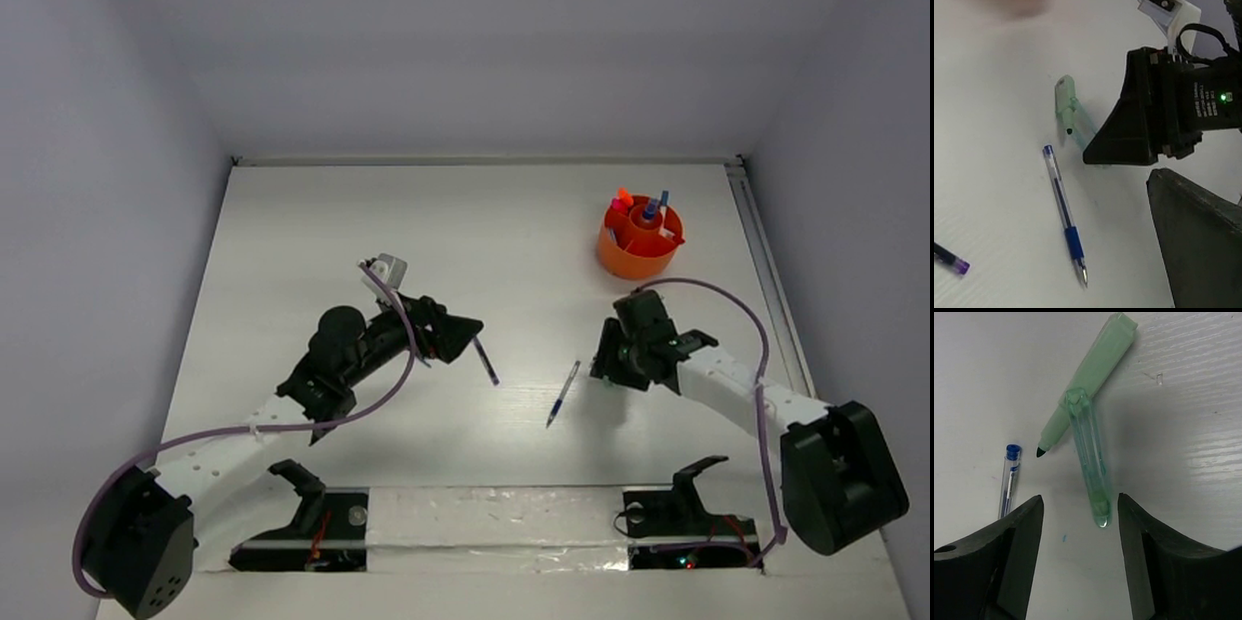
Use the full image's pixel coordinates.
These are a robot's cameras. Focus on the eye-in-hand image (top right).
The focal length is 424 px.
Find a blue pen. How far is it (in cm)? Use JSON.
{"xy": [1065, 213], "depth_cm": 39.5}
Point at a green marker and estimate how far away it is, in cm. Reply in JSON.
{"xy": [1065, 104], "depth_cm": 45.2}
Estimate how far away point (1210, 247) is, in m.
0.098
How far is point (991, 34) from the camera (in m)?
0.461
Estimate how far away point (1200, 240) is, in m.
0.104
